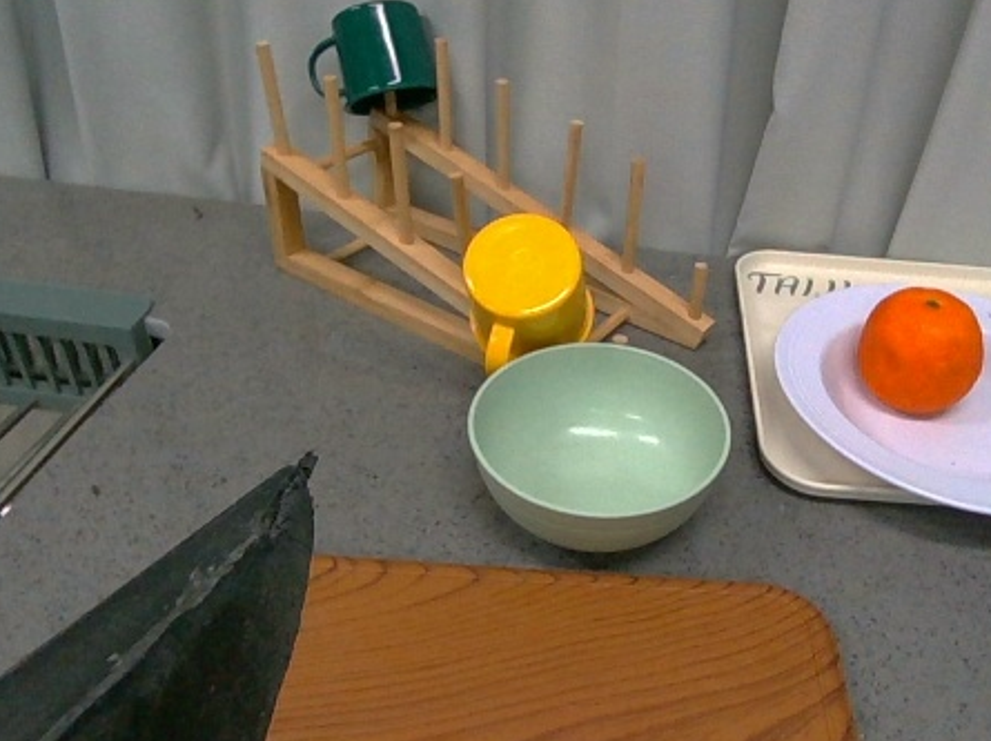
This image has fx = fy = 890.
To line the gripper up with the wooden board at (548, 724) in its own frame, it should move 2.9 centimetres to the left and 25.9 centimetres down.
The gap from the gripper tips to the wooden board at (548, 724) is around 30.6 centimetres.
